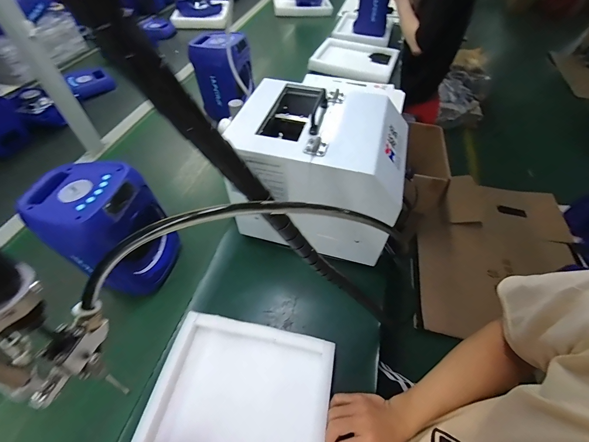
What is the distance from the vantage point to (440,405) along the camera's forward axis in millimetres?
442

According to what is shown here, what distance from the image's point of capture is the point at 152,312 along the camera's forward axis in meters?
0.80

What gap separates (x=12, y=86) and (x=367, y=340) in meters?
1.65

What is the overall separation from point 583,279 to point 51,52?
1.89 metres

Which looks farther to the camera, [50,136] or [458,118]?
[458,118]

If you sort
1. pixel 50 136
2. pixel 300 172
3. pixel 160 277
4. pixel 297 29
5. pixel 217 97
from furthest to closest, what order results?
pixel 297 29 > pixel 50 136 > pixel 217 97 > pixel 160 277 > pixel 300 172

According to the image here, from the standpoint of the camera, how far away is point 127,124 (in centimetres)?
96.1

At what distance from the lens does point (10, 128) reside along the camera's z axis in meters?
1.15

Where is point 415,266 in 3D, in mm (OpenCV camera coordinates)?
(608, 226, 1400)

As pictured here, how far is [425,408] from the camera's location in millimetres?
449

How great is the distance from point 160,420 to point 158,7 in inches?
86.24

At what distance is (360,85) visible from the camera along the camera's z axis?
1.21 metres

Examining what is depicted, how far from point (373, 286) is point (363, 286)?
0.069 feet

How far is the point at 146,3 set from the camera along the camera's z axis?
1709 millimetres

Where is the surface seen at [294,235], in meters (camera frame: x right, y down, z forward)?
(0.000, 0.014, 0.272)

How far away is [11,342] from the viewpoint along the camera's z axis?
177 mm

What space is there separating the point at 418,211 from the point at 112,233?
129.6 centimetres

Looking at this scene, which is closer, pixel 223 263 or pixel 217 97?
pixel 223 263

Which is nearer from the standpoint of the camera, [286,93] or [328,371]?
[328,371]

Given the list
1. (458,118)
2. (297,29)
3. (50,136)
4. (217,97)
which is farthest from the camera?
(458,118)

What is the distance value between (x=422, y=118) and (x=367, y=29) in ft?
2.30

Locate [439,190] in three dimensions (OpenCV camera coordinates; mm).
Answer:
(658, -137, 1269)

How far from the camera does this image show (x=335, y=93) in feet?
1.87
